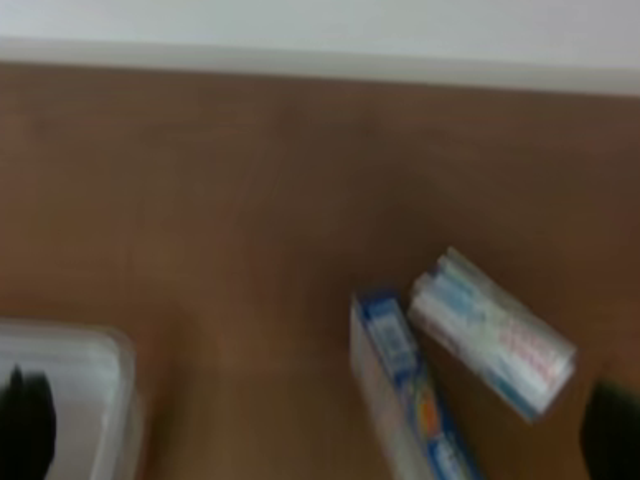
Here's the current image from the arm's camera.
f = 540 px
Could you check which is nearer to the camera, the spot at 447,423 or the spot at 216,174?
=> spot at 447,423
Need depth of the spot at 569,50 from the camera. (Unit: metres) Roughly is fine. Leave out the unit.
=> 0.57
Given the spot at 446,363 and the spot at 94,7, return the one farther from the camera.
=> spot at 94,7
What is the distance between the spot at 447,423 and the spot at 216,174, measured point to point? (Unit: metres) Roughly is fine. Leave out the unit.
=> 0.31
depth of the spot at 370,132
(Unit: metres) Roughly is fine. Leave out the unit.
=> 0.54
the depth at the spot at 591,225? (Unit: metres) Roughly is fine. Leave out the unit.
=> 0.50
